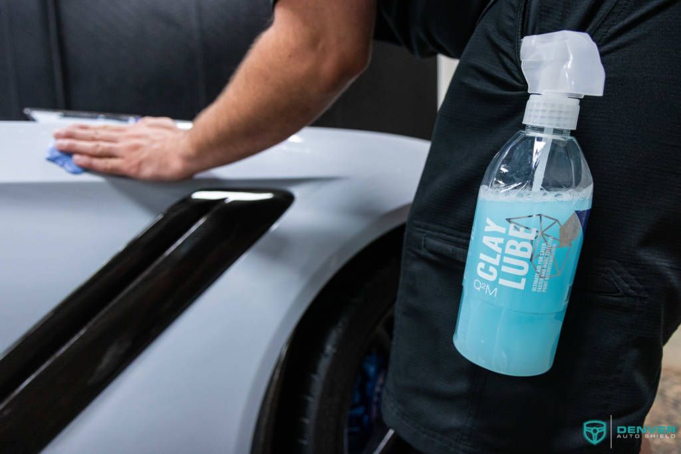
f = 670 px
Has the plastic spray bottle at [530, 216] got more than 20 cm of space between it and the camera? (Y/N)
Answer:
Y.
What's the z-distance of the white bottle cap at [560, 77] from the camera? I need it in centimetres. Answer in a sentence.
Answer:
The distance from the camera to the white bottle cap at [560, 77] comes out to 39 cm.
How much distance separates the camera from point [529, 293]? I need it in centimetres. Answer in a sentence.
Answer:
Seen from the camera, point [529, 293] lies at a depth of 40 cm.
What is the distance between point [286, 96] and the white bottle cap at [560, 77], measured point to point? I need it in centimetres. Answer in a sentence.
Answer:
The distance separating point [286, 96] and the white bottle cap at [560, 77] is roughly 19 cm.
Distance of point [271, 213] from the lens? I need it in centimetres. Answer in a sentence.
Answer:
The range from the camera to point [271, 213] is 57 cm.
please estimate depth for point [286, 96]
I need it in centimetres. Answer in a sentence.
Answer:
In camera coordinates, point [286, 96] has a depth of 48 cm.
